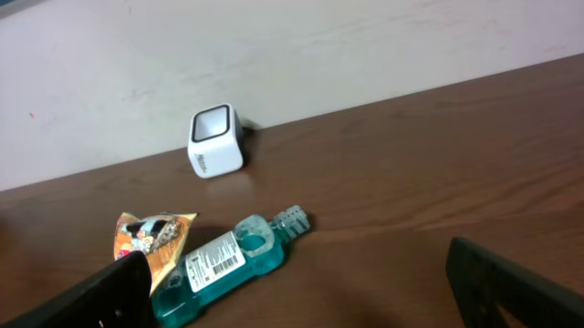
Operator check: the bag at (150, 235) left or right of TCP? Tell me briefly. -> Left, no doubt.
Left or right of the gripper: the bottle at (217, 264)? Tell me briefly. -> Left, as far as I can tell.
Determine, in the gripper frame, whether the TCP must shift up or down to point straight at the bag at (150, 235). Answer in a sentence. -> Move down.
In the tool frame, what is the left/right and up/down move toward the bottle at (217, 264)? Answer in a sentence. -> It's 70 mm left and 136 mm down.
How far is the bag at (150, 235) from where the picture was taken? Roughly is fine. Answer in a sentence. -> It's 301 mm away.
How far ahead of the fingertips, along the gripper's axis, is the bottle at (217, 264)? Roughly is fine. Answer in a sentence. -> It's 146 mm.
